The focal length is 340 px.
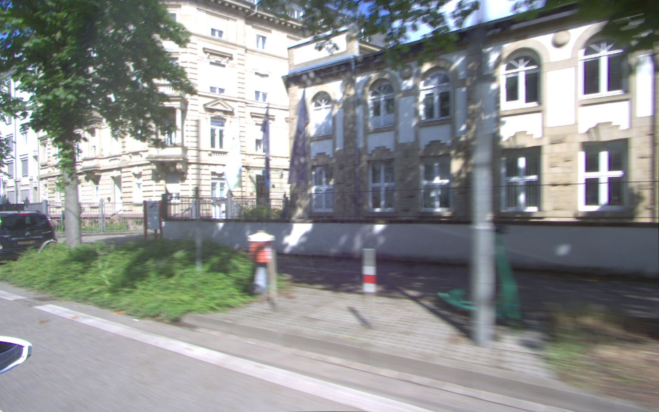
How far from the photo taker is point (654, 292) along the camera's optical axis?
17.9 feet

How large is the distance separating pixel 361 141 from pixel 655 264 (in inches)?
444

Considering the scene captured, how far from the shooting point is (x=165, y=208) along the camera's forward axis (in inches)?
531

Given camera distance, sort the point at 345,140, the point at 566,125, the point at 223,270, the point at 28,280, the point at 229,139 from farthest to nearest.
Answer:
1. the point at 229,139
2. the point at 345,140
3. the point at 566,125
4. the point at 28,280
5. the point at 223,270

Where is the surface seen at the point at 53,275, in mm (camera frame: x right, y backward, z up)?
(-5931, -7219, -1311)

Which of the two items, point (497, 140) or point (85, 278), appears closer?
point (85, 278)

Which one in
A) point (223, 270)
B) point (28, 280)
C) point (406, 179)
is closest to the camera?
point (223, 270)

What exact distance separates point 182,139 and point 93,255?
16.3m

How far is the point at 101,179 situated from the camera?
1075 inches

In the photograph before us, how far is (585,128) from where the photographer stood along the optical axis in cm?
1147

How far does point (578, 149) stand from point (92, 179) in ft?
107

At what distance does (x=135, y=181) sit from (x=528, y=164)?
2496 cm

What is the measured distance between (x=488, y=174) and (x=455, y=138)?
10732 millimetres

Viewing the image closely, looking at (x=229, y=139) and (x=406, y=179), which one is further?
(x=229, y=139)

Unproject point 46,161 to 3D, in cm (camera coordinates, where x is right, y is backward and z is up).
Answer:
(-2748, -3261, 469)

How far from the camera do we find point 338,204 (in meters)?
16.2

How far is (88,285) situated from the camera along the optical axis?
21.6 ft

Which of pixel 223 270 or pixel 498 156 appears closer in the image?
pixel 223 270

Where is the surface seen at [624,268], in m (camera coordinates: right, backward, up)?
(5.50, -6.29, -1.01)

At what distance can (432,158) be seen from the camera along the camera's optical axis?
14.6m

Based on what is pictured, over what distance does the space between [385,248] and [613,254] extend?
456 cm

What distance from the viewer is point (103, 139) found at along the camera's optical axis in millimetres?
27114

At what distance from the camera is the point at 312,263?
8.77 metres
